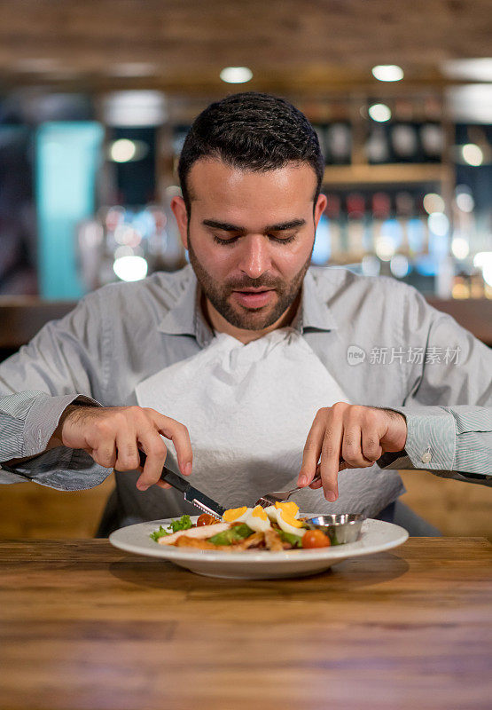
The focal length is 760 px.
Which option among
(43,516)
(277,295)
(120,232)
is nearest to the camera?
(277,295)

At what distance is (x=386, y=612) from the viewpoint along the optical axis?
733 millimetres

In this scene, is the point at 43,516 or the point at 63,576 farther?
the point at 43,516

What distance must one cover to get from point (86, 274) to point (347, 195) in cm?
158

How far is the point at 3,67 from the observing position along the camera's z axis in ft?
11.0

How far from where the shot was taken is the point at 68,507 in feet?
6.26

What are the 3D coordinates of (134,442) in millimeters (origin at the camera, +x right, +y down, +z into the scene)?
(-144, 113, 981)

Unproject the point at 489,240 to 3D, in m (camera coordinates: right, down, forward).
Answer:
(1.25, -0.58, 3.91)

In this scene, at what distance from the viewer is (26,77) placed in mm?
3420

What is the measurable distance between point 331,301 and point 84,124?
2916 mm

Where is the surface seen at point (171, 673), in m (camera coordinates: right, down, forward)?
(-0.06, 0.25, 0.59)

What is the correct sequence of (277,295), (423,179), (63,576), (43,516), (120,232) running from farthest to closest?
1. (423,179)
2. (120,232)
3. (43,516)
4. (277,295)
5. (63,576)

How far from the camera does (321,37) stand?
10.6 ft

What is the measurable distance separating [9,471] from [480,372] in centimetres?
85

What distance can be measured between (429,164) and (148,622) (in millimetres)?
3473

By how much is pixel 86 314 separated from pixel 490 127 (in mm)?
3178

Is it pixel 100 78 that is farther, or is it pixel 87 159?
pixel 87 159

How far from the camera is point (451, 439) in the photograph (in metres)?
1.10

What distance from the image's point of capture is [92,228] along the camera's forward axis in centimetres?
300

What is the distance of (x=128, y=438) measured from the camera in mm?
982

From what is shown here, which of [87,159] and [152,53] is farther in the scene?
[87,159]

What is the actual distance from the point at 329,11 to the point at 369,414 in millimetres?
2665

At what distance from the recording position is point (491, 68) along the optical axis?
10.9 ft
